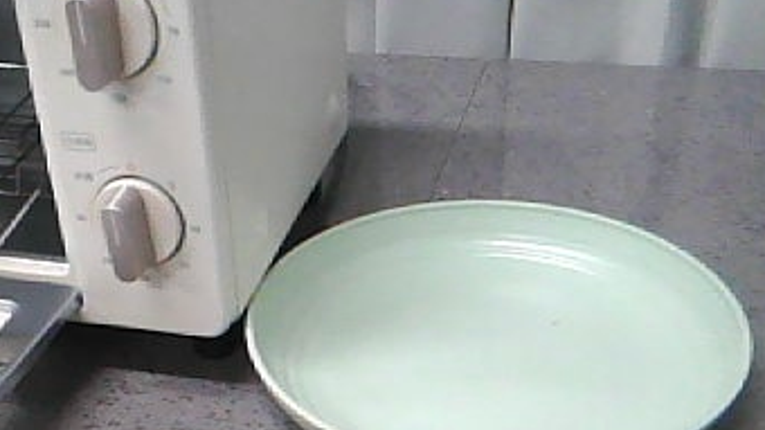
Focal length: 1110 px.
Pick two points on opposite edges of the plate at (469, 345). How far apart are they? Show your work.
Physical size ≈ 19.1 cm
Opposite edges: (248, 347), (750, 347)
Size in the image = 750 − 248 = 502 px
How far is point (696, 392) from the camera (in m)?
0.421
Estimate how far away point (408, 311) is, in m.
0.490
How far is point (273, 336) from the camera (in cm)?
45.4
